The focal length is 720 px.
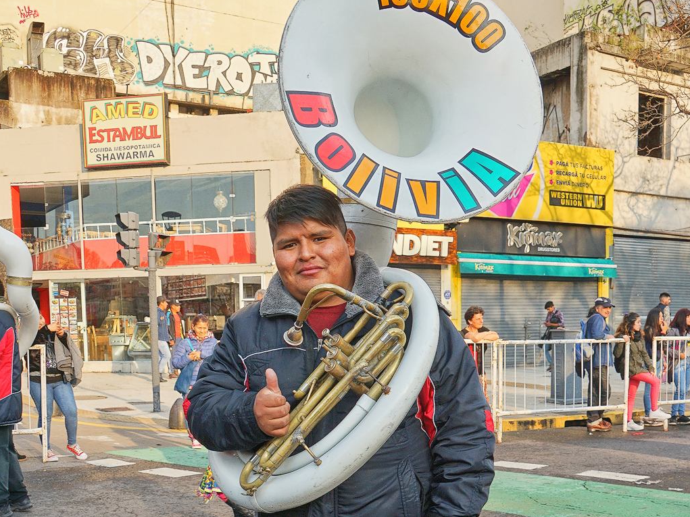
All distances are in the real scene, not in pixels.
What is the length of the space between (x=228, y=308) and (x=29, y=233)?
5.74m

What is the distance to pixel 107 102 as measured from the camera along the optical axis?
1890 cm

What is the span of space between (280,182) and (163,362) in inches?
217

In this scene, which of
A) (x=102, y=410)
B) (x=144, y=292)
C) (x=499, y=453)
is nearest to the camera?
(x=499, y=453)

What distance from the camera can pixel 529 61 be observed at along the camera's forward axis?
9.01 feet

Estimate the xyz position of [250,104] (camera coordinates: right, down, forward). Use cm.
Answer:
(-393, -640, 3001)

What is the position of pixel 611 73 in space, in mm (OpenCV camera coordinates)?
(7735, -5372, 21089)

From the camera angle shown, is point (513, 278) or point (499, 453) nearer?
point (499, 453)

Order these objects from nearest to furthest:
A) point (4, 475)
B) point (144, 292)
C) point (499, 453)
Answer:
point (4, 475) < point (499, 453) < point (144, 292)

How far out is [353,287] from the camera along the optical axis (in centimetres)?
239

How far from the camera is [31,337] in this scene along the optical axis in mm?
6059

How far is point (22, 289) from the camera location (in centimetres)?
581

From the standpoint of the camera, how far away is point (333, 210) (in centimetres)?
240

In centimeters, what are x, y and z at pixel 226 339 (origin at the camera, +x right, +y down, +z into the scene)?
(-40, 27, 241)

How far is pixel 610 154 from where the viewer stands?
21.0 m

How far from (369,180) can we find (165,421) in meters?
9.00

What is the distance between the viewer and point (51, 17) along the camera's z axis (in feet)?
92.1

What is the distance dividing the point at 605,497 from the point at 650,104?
17.9m

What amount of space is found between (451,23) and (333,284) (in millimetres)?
1139

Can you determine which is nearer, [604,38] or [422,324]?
[422,324]

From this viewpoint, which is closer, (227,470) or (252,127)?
(227,470)

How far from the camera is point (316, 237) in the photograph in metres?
2.36

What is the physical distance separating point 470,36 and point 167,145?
661 inches
